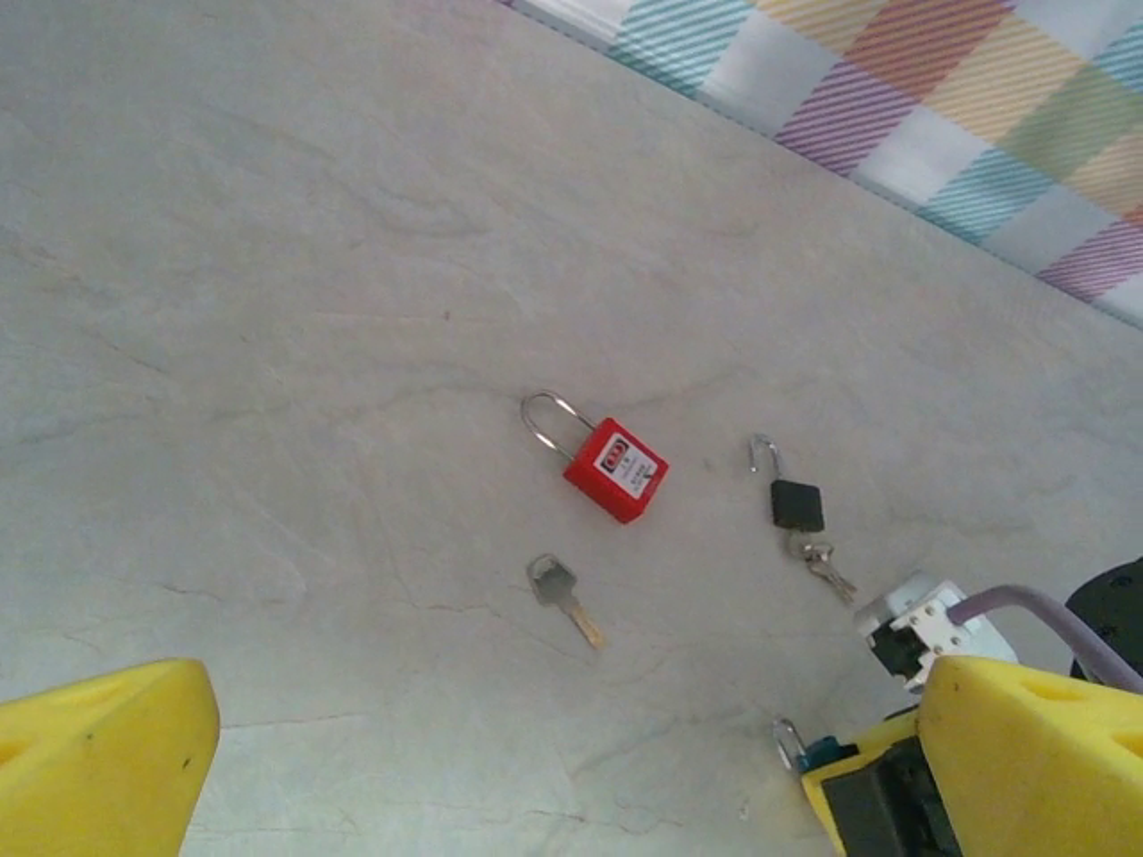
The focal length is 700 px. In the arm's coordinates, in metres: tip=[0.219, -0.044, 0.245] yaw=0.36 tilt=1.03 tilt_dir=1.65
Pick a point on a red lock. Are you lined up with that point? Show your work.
Red lock: at (617, 468)
Where the gripper would land if lowered straight down: (317, 782)
Offset right in the picture ≈ 0.128 m
Offset up in the picture ≈ 0.153 m
Picture right, in the arm's axes = (cos(yaw), sin(yaw)) = (cos(0.36), sin(0.36)) = (0.936, 0.352)
Picture up, in the arm's axes = (-sin(yaw), cos(yaw)) = (-0.352, 0.936)
Move = offset right · picture right + offset up · picture up = 0.128 · (0.936, 0.352) + 0.153 · (-0.352, 0.936) = (0.066, 0.188) m
Goal = tip + move = (0.219, -0.044) + (0.066, 0.188) = (0.285, 0.144) m
Distance to move = √(0.066² + 0.188²) = 0.199 m
Lined up (within 0.02 m)? 0.199 ≥ 0.02, so no
